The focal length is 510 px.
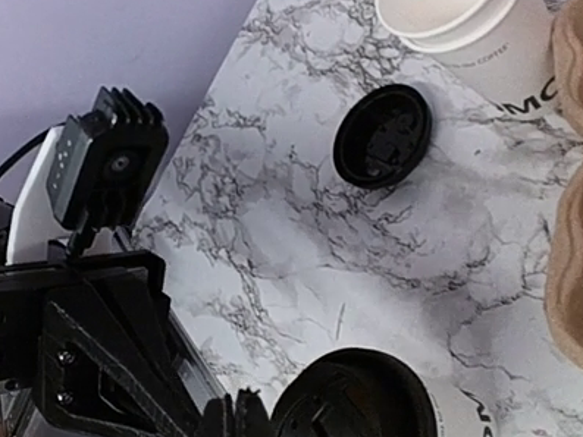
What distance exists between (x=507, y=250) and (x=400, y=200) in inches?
4.00

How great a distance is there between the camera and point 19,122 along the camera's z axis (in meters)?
0.609

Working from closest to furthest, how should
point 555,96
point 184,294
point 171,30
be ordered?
1. point 555,96
2. point 184,294
3. point 171,30

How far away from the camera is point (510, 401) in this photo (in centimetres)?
26.6

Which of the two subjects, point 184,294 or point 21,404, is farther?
point 21,404

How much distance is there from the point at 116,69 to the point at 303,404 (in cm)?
58.0

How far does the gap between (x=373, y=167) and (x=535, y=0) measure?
0.197 meters

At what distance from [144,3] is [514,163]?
54.9 cm

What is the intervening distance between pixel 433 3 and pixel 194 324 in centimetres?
38.9

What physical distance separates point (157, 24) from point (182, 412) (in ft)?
2.043

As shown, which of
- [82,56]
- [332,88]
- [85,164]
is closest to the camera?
[85,164]

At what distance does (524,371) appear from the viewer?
266mm

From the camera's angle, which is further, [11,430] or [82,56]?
[11,430]

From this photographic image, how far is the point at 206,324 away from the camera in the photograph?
1.648 feet

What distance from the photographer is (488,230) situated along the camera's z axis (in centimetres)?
31.6

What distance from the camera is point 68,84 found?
0.632 metres

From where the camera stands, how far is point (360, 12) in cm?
48.9

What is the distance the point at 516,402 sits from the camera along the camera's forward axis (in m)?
0.263

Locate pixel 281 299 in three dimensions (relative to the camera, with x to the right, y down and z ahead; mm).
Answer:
(-8, 71, 439)

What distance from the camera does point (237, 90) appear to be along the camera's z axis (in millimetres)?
628

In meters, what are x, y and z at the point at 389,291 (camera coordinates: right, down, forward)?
(0.071, 0.053, 0.360)

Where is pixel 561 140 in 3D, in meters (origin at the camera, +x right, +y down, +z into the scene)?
(0.175, -0.045, 0.294)

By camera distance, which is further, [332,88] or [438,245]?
[332,88]
